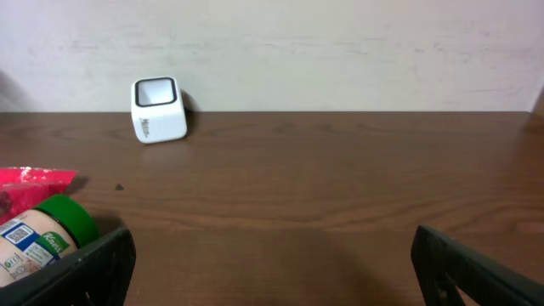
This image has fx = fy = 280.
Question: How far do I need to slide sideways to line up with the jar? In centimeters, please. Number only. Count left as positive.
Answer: 19.2

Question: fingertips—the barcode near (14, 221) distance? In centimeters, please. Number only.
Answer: 26.1

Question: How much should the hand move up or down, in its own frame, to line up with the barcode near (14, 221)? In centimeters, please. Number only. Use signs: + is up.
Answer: -8.1

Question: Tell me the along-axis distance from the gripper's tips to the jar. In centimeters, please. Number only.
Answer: 11.9

